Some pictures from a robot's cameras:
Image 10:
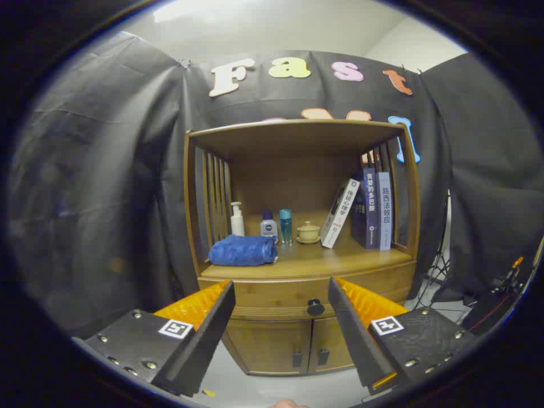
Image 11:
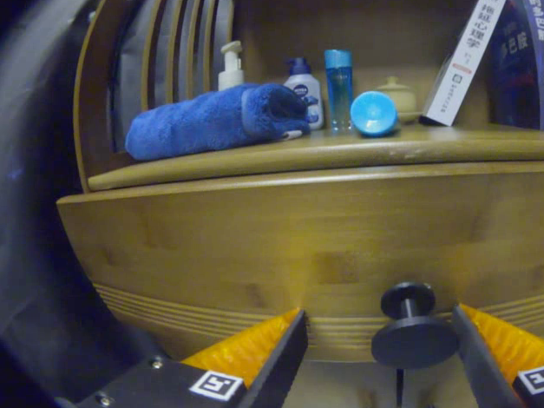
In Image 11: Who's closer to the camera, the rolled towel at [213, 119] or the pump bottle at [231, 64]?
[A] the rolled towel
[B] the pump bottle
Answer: A
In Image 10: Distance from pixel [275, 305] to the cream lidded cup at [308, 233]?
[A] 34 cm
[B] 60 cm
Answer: A
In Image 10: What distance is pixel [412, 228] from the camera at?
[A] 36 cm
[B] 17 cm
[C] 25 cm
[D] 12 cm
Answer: A
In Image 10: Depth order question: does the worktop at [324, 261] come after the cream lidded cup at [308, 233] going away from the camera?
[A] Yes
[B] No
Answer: B
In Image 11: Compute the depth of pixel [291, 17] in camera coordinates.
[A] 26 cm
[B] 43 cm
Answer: B
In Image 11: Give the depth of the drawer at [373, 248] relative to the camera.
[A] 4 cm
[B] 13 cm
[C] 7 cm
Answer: B
